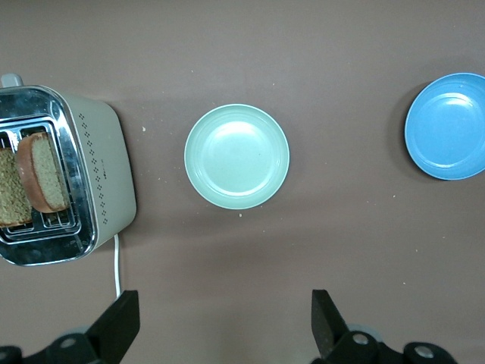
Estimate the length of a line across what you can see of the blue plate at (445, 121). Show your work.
Actual span ≈ 19.3 cm
Edges: (444, 76), (444, 179)
Span in pixels = 179 - 76 = 103 px
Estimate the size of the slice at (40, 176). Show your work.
Actual span ≈ 10.0 cm
Edges: (27, 136), (52, 212)
Span in pixels = sqrt((52 - 27)^2 + (212 - 136)^2) = 80 px
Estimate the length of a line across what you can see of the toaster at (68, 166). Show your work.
Actual span ≈ 24.0 cm
Edges: (68, 93), (68, 260)
Span in pixels = 260 - 93 = 167 px
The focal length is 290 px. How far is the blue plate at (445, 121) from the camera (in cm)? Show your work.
Distance from the camera = focal length * actual span / span in pixels = 290 * 19.3 / 103 = 54.3 cm
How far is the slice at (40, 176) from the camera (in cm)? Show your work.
Distance from the camera = focal length * actual span / span in pixels = 290 * 10.0 / 80 = 36.2 cm
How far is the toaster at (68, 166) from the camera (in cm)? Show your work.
Distance from the camera = focal length * actual span / span in pixels = 290 * 24.0 / 167 = 41.7 cm
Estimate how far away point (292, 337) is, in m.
0.639
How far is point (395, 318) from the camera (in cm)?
63.3
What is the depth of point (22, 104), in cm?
38.3
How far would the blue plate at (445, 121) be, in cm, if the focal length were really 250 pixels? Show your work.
Distance from the camera = focal length * actual span / span in pixels = 250 * 19.3 / 103 = 46.8 cm
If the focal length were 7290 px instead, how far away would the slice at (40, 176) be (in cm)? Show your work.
Distance from the camera = focal length * actual span / span in pixels = 7290 * 10.0 / 80 = 911.2 cm
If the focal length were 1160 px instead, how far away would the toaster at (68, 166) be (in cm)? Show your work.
Distance from the camera = focal length * actual span / span in pixels = 1160 * 24.0 / 167 = 166.7 cm
